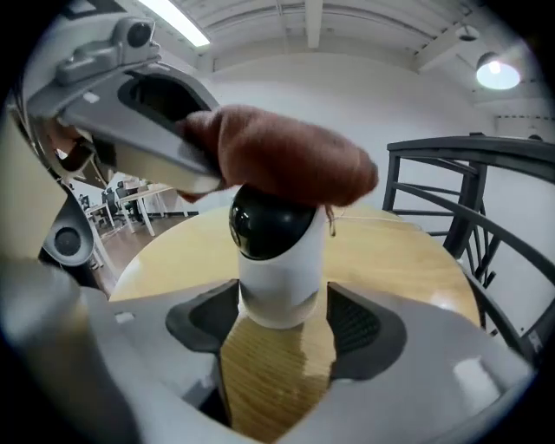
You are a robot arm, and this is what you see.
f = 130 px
Give the depth of the round wooden table near (395, 255) relative to the camera. Answer in cm. Reply in plain English.
Its depth is about 15.3 cm.
How long would a straight line from pixel (217, 184) to the round wooden table near (395, 255) be? Answer in cm. Reply in plain English.
It comes to 23.5 cm.
quick q: pixel (217, 246) farther from cam than pixel (280, 308)? (yes/no)
yes
Work out how far pixel (221, 272) is from the camera's viewpoint. Answer in cm. Reply in plain English.
I'd estimate 15.7 cm.
